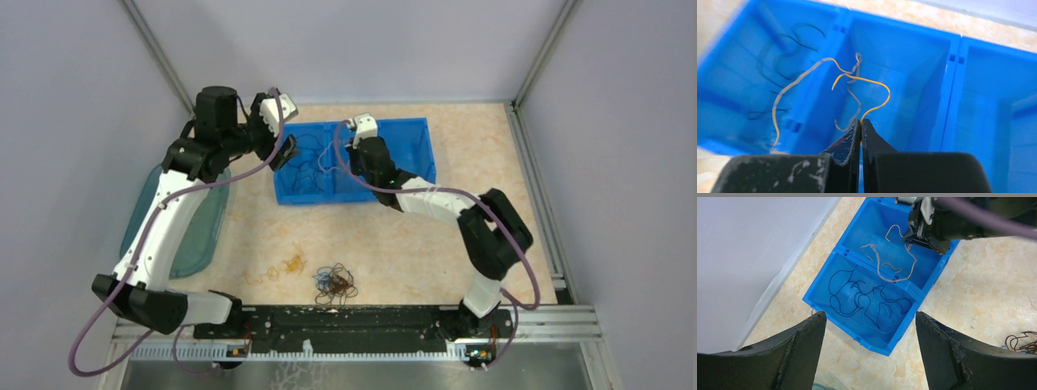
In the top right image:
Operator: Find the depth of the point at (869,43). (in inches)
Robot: 10.6 in
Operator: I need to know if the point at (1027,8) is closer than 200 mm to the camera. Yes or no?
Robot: no
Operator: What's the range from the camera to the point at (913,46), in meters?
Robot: 0.246 m
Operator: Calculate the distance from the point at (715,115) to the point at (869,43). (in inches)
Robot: 9.7 in
